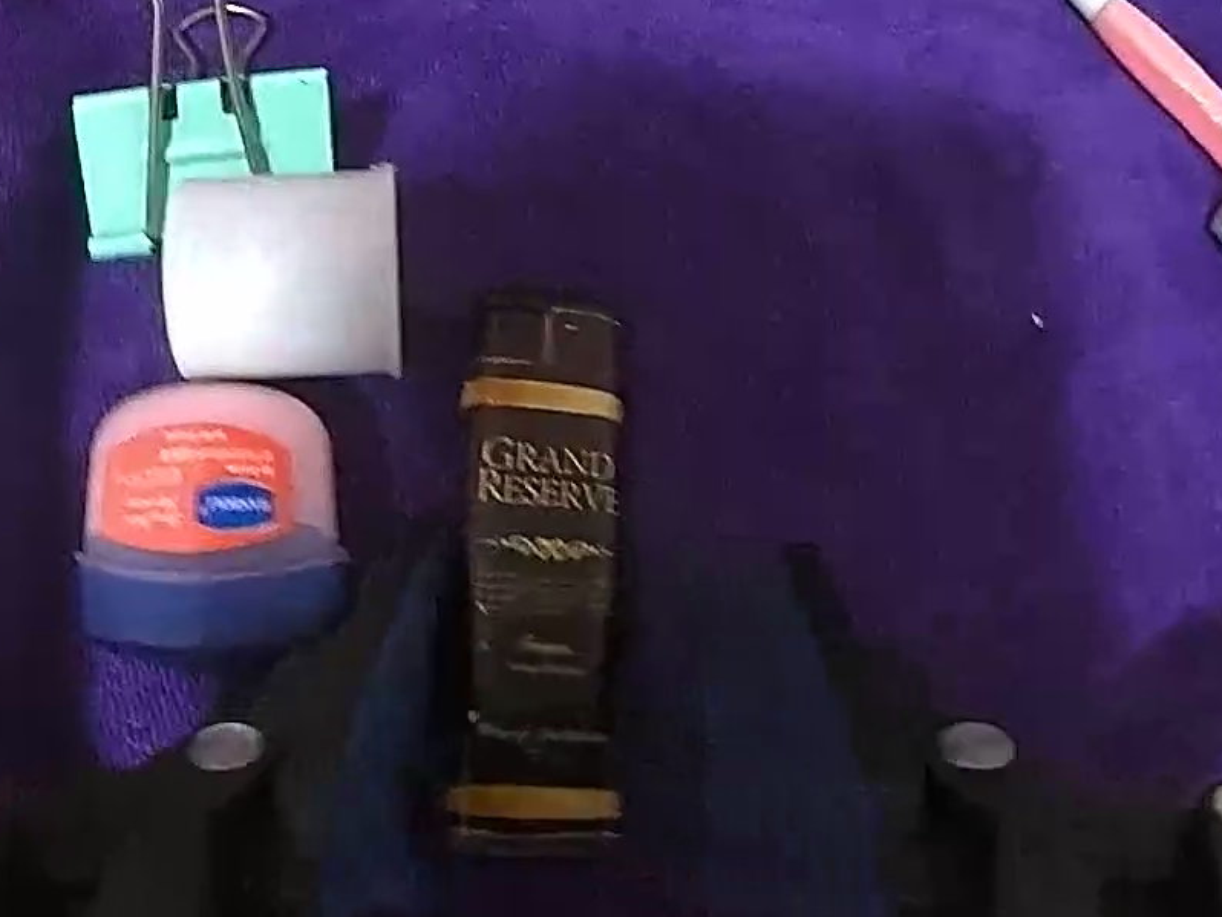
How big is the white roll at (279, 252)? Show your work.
Physical size ≈ 2.7 cm
Endpoints: (276, 175), (286, 379)
Apparent size = √((286 − 276)² + (379 − 175)²) = 204 px
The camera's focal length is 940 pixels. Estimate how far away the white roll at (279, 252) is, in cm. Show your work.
Depth = focal length × physical size ÷ apparent size = 940 × 2.7 ÷ 204 = 12.4 cm
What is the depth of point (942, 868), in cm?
6.8
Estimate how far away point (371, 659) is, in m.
0.091
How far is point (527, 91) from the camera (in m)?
0.166
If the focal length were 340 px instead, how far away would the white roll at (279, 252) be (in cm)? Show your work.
Depth = focal length × physical size ÷ apparent size = 340 × 2.7 ÷ 204 = 4.5 cm
